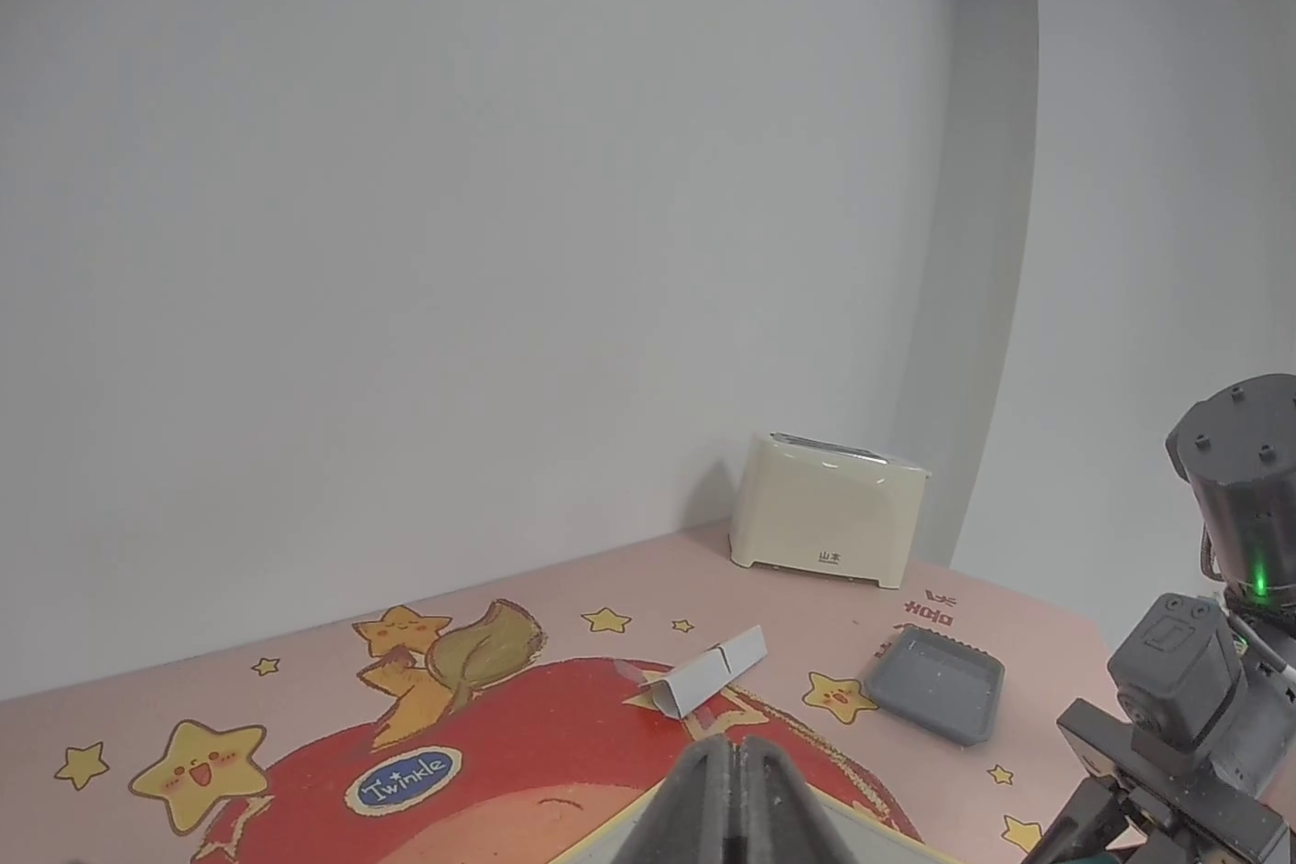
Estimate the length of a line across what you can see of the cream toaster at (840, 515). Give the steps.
True span ≈ 22.6 cm
Endpoints: (739, 495), (914, 531)
Span in pixels = √((914 − 739)² + (531 − 495)²) = 179 px
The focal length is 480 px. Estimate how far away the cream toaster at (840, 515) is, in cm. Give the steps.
Depth = focal length × true span / span in pixels = 480 × 22.6 / 179 = 60.6 cm
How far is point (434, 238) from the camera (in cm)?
28.8
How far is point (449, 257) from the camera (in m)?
0.303
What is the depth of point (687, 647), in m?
0.386
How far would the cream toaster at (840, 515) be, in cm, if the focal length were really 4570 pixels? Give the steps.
Depth = focal length × true span / span in pixels = 4570 × 22.6 / 179 = 577.0 cm
